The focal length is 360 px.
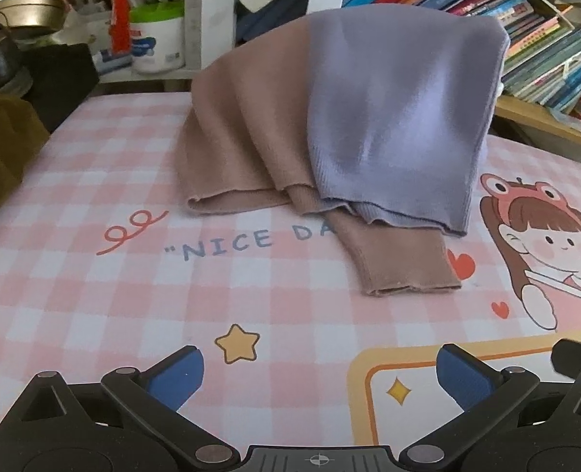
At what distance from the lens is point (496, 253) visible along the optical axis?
0.273 metres

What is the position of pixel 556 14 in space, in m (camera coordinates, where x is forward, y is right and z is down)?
(0.365, 0.393, -0.355)

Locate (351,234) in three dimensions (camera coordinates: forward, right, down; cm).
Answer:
(26.0, 4.4, -0.1)

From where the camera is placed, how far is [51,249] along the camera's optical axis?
0.232 m

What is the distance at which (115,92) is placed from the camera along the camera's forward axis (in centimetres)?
46.4

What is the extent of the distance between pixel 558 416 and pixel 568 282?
28.0 centimetres

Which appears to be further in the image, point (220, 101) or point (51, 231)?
point (220, 101)

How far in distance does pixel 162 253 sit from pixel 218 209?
0.055 meters

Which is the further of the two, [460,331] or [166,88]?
[166,88]

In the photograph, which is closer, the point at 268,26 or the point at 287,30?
the point at 287,30

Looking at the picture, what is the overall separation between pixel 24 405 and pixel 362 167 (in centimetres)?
26.3

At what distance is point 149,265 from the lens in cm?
23.2

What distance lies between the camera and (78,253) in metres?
0.233

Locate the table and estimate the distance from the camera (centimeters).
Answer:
(78,286), 21.4 centimeters

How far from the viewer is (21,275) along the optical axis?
0.699 feet

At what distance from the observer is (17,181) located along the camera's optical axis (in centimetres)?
26.7

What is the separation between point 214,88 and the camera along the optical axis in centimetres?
32.7

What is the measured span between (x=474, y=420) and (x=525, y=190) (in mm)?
380
